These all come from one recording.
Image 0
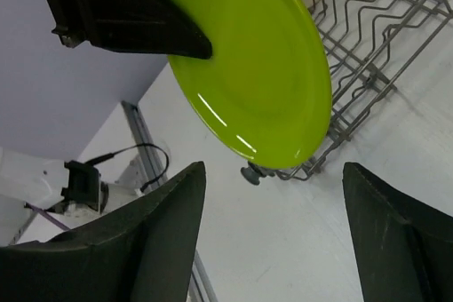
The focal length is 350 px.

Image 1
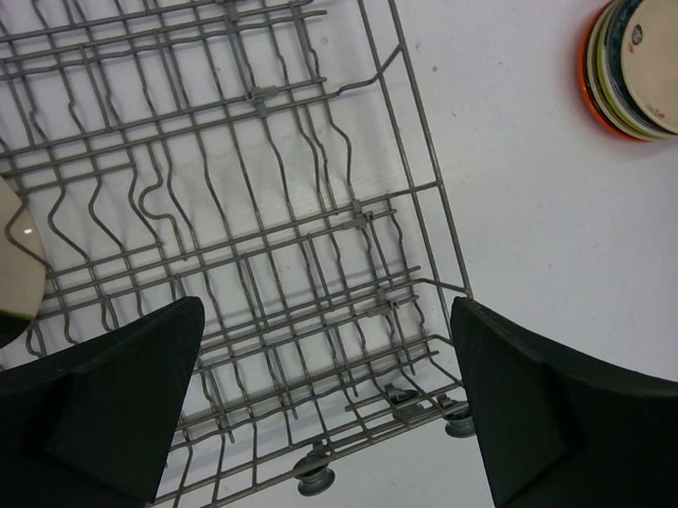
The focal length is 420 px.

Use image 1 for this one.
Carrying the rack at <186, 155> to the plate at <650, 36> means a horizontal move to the right in the frame.
